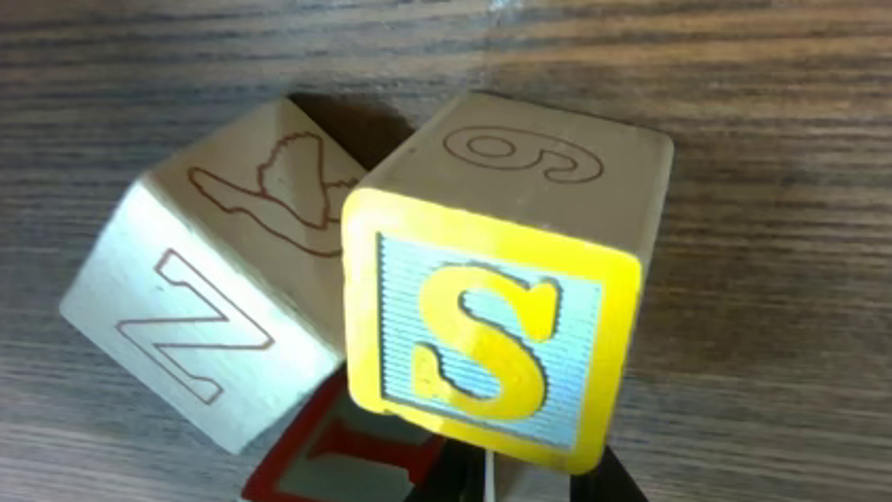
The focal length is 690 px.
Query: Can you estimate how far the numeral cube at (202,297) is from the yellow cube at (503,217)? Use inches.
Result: Straight line: 1.5 in.
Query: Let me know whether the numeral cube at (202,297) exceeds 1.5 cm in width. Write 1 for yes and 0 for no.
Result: 1
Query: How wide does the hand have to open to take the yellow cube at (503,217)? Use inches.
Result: About 1.1 in.
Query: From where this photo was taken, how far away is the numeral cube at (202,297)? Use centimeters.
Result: Its depth is about 7.8 cm.
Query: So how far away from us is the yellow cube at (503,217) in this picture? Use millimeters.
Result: The yellow cube at (503,217) sits about 63 mm away.
